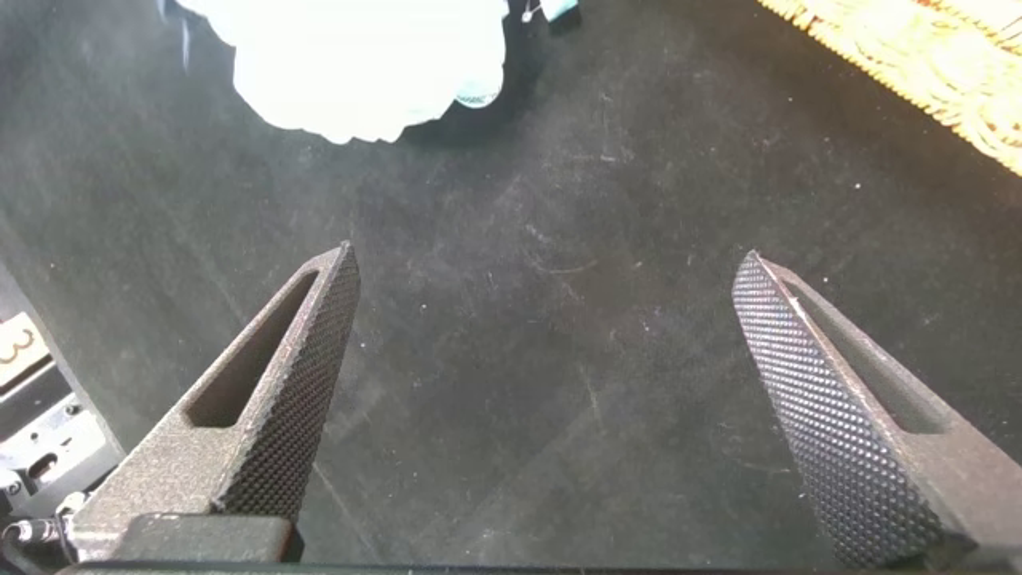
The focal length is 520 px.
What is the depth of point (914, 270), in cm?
20.6
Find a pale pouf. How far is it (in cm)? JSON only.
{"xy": [369, 64], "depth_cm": 22.1}
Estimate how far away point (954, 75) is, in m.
0.178
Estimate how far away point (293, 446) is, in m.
0.092
